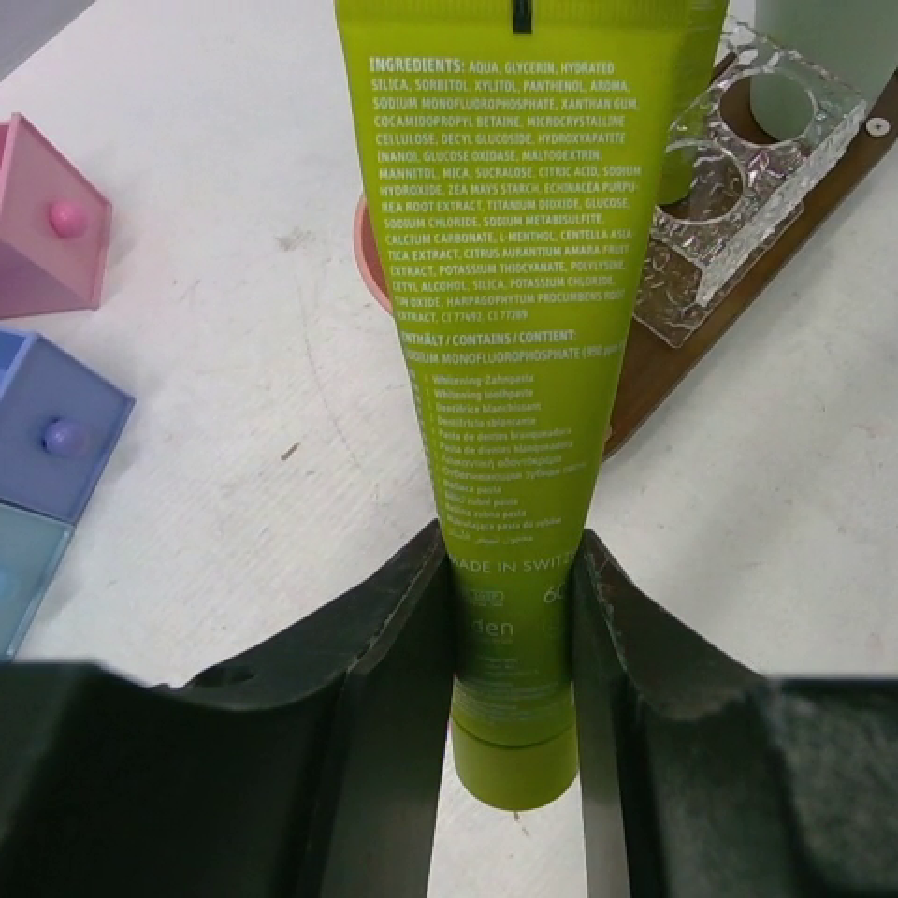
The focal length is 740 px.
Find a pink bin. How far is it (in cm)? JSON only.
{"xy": [25, 219], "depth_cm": 37.0}
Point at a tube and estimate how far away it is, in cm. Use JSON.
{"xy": [511, 116], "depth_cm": 9.5}
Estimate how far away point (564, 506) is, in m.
0.117
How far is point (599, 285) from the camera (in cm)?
10.5
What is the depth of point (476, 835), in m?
0.318
